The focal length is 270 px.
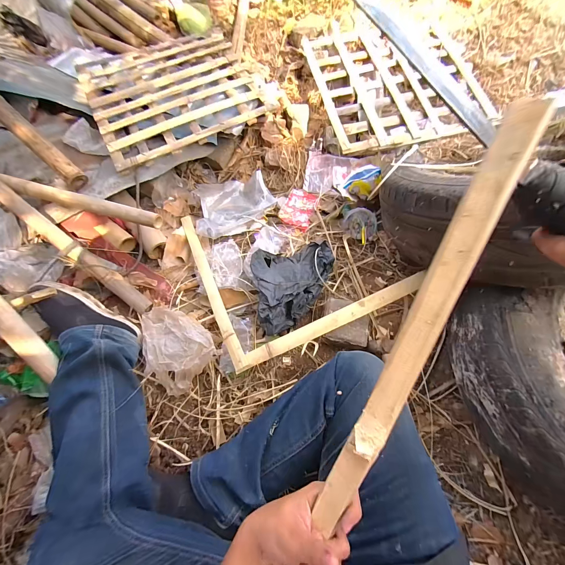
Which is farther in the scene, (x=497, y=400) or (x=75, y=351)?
(x=75, y=351)

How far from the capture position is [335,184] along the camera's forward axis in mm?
913

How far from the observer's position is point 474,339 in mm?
499

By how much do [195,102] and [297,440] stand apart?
102.5cm

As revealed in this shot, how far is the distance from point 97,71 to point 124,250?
0.74 metres

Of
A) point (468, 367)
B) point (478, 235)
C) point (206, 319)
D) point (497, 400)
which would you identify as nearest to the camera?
point (478, 235)

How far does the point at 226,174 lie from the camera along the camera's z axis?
978 mm

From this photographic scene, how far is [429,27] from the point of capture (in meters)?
1.06

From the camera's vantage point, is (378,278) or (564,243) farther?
(378,278)

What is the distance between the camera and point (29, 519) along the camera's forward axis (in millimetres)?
520

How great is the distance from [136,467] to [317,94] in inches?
48.27

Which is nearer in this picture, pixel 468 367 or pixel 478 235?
pixel 478 235

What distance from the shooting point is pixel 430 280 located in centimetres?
24.5

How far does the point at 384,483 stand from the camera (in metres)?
0.41

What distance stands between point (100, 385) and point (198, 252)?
39.9cm

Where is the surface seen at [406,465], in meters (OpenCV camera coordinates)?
(0.192, 0.282, 0.422)

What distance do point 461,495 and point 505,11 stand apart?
64.89 inches

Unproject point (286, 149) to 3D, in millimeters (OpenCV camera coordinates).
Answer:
(16, -463, 955)

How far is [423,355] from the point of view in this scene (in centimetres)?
24.4

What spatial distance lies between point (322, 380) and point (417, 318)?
0.31 metres

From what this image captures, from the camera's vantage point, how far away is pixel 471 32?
41.40 inches

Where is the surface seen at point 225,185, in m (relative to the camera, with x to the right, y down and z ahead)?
(-0.196, -0.334, 0.936)

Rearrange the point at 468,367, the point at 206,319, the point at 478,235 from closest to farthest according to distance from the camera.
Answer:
the point at 478,235
the point at 468,367
the point at 206,319
